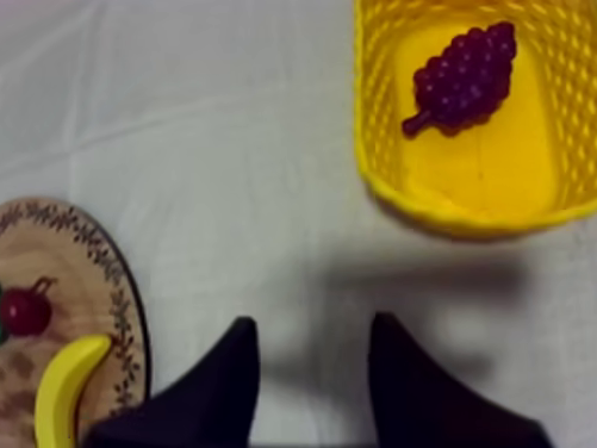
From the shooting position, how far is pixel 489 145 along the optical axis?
34.5 cm

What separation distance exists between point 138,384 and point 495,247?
0.991ft

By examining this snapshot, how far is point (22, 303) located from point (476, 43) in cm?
43.3

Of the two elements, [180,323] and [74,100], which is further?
[74,100]

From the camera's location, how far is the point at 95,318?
372mm

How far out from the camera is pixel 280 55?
1.313 ft

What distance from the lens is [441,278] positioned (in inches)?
13.06

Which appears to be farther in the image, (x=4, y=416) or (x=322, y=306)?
(x=4, y=416)

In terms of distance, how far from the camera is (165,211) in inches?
15.26

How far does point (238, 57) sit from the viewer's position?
40.8 centimetres

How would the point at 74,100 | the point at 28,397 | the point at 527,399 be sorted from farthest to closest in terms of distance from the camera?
the point at 74,100, the point at 28,397, the point at 527,399

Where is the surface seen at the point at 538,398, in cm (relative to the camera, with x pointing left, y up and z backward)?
(-17.8, -13.2, -29.6)

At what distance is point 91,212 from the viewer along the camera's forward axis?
40.3 cm

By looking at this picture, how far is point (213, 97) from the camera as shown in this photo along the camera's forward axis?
40.3cm

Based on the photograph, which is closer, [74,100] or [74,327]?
[74,327]

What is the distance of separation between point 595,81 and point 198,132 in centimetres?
32.6

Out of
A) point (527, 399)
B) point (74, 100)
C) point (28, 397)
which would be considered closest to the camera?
point (527, 399)

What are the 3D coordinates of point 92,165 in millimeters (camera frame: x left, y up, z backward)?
(200, 57, -415)

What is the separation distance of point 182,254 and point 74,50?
11.21 inches

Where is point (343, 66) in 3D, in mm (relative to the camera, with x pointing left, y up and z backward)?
(-38, 138, -386)

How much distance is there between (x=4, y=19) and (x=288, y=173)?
0.481 meters

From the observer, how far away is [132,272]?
1.250ft

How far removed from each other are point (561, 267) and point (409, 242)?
0.124 metres
